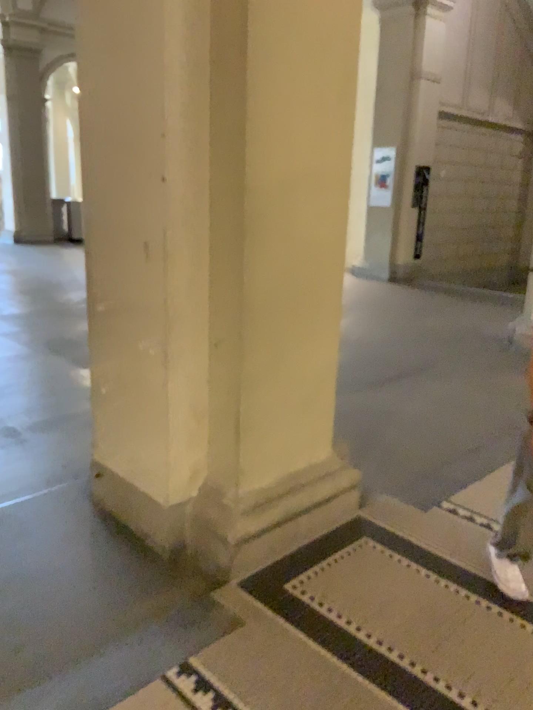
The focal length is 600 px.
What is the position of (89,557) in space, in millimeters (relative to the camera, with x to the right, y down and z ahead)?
(-680, 778, 2285)

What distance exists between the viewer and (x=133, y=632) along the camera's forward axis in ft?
6.24

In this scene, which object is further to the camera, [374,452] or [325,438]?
[374,452]

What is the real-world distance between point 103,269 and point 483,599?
1.82 meters

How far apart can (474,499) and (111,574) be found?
5.24 feet

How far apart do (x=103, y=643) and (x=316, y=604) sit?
0.70 m

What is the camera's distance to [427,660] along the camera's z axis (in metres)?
1.81

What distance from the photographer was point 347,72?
213 cm

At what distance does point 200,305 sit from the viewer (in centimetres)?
217

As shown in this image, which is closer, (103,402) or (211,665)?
(211,665)

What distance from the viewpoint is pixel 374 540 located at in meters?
2.44

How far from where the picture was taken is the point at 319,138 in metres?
2.13

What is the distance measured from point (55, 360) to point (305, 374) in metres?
2.87

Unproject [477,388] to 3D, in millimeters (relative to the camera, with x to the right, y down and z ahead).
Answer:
(1549, 261, 4438)

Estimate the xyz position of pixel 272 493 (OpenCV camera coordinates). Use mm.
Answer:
(17, 543, 2316)

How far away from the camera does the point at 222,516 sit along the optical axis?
7.15 feet

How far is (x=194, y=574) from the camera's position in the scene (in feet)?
7.21

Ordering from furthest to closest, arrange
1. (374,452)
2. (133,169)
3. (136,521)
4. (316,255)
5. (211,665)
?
(374,452)
(136,521)
(316,255)
(133,169)
(211,665)

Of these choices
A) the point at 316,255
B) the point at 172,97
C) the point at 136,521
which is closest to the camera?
the point at 172,97

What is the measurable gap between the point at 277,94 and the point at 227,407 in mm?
1075

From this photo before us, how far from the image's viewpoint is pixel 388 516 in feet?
8.61

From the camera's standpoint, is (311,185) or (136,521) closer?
(311,185)

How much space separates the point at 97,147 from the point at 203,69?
1.67 ft
